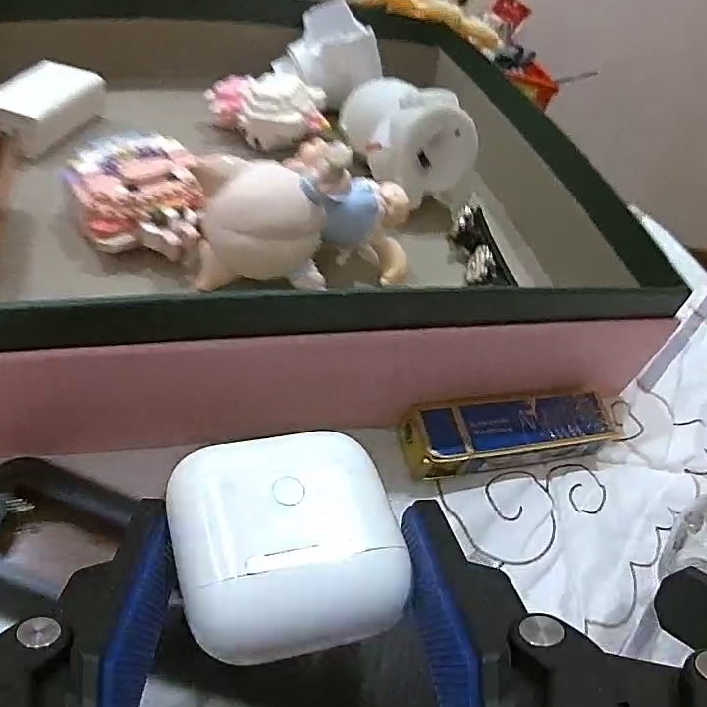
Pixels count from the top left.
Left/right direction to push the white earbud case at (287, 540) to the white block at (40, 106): left.
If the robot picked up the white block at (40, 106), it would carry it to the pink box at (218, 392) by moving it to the right in the frame.
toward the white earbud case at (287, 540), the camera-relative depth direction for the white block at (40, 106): closer
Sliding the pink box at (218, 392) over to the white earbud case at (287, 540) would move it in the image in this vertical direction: down.
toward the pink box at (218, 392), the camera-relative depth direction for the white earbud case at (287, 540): farther
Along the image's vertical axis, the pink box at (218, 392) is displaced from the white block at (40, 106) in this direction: down.
